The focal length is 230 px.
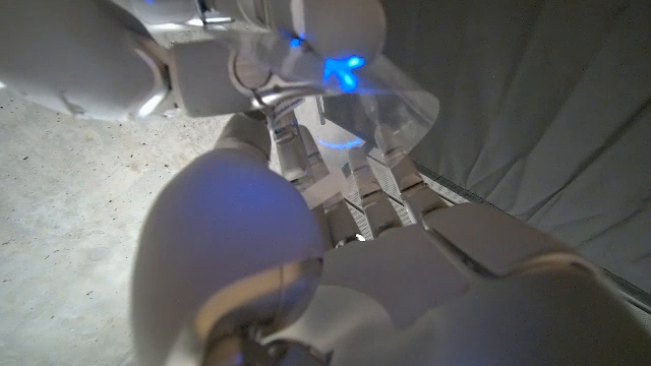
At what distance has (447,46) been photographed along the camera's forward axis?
1.536 feet

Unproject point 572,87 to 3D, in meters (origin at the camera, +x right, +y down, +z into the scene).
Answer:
(0.413, -0.153, 0.372)

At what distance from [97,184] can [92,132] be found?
0.446 feet

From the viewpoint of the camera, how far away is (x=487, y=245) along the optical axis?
60 mm

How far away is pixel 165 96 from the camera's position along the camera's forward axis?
0.080 metres

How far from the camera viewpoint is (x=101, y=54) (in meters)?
0.072

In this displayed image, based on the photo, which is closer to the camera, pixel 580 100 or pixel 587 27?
pixel 587 27

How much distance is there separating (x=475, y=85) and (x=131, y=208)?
989 mm

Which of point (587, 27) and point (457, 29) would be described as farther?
point (457, 29)

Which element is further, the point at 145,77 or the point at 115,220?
the point at 115,220

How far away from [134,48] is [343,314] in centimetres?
9.9

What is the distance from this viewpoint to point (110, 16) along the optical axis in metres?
0.073

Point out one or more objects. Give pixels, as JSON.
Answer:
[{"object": "clear plastic screen protector", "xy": [403, 107]}]

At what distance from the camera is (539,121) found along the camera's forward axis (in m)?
0.430

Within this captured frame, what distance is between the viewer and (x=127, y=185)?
681mm

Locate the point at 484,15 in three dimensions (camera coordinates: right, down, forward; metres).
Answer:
(0.287, -0.279, 0.396)

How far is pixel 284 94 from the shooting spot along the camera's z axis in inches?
3.03

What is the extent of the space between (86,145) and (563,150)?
1063 millimetres
